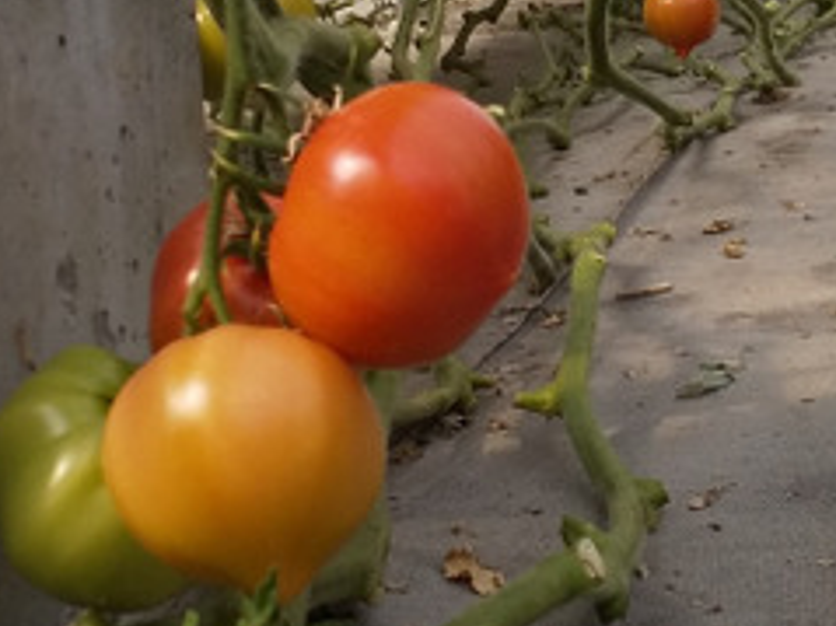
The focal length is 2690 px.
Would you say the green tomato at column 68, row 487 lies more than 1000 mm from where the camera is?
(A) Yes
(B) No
(B) No

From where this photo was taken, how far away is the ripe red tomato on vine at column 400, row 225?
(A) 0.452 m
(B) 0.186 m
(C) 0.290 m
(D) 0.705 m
(D) 0.705 m

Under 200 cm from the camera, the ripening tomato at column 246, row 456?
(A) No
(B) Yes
(B) Yes

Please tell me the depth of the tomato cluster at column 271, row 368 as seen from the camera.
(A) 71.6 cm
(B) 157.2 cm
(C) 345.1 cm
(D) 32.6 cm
(A) 71.6 cm

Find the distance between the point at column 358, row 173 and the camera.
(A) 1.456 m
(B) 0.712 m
(B) 0.712 m

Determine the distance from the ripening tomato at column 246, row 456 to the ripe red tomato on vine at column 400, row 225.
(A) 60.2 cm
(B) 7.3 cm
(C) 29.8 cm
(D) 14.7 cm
(B) 7.3 cm

